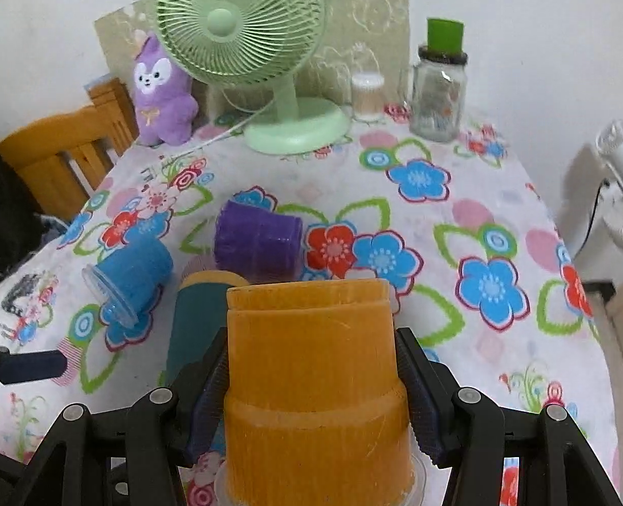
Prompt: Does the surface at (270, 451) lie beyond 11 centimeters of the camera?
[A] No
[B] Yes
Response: A

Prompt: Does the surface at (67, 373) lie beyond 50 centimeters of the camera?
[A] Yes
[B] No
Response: B

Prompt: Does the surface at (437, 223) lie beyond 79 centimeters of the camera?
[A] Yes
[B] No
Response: B

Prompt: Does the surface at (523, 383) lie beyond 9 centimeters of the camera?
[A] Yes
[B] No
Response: A

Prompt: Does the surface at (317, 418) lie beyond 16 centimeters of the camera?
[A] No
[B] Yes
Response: A

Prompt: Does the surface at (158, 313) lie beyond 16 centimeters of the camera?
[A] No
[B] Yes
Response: B

